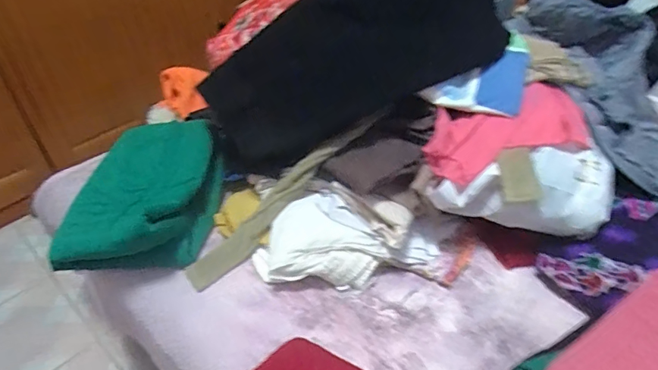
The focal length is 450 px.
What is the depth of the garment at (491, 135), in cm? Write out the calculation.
Opposite edges: (424, 156), (579, 108)
Actual size ≈ 24.7 cm
Size in the image = √((579 − 424)² + (156 − 108)²) = 162 px
Distance = focal length × actual size / size in the image = 450 × 24.7 / 162 = 68.6 cm
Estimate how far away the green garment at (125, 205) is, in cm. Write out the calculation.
Opposite edges: (52, 268), (209, 124)
Actual size ≈ 36.1 cm
Size in the image = √((209 − 52)² + (268 − 124)²) = 213 px
Distance = focal length × actual size / size in the image = 450 × 36.1 / 213 = 76.3 cm
